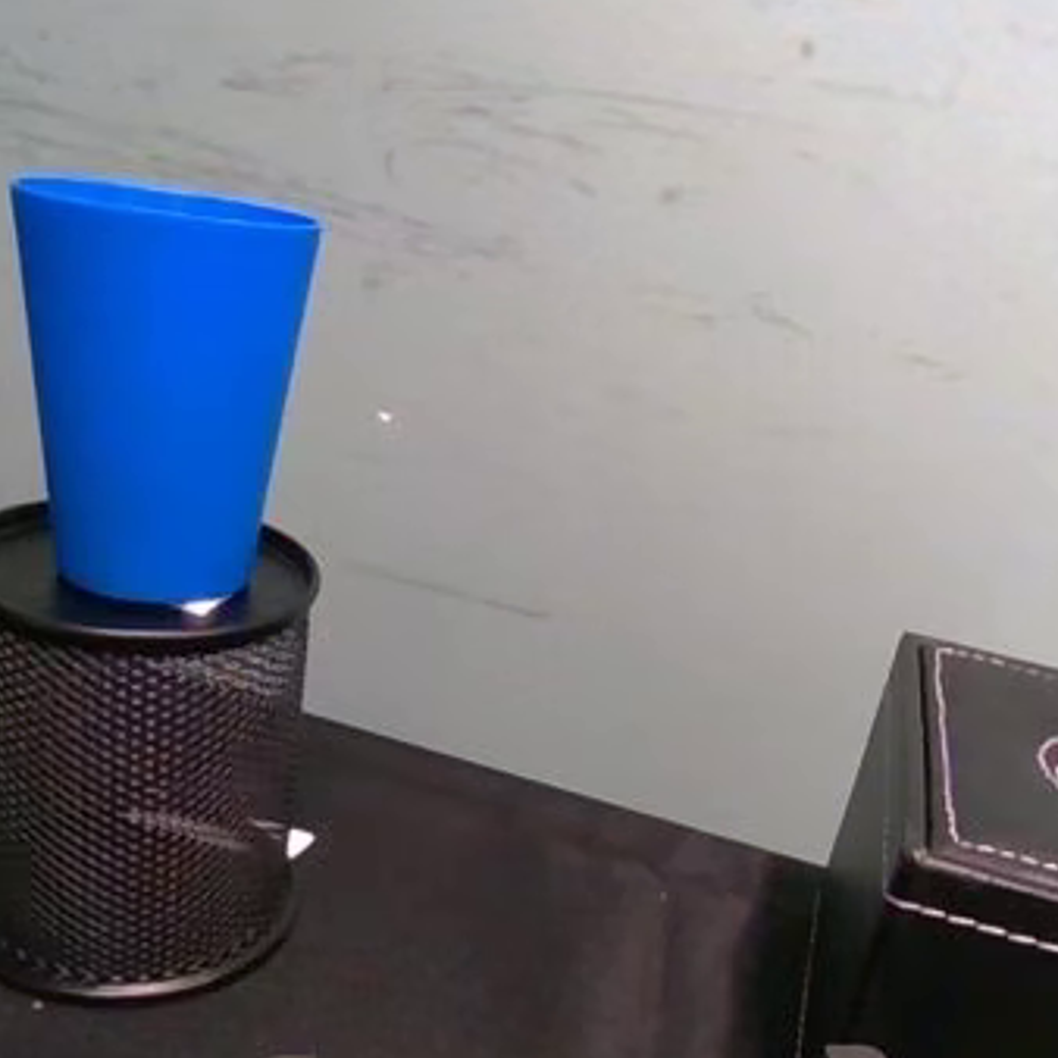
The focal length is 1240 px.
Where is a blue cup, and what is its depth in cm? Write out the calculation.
Location: (164, 298)
Edge pixels: (35, 376), (279, 417)
Size in the image = √((279 - 35)² + (417 - 376)²) = 247 px
Physical size ≈ 5.0 cm
Distance from the camera = focal length × physical size / size in the image = 1240 × 5.0 / 247 = 25.1 cm
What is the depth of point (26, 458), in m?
0.77
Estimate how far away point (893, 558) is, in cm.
61.3
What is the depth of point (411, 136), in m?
0.61
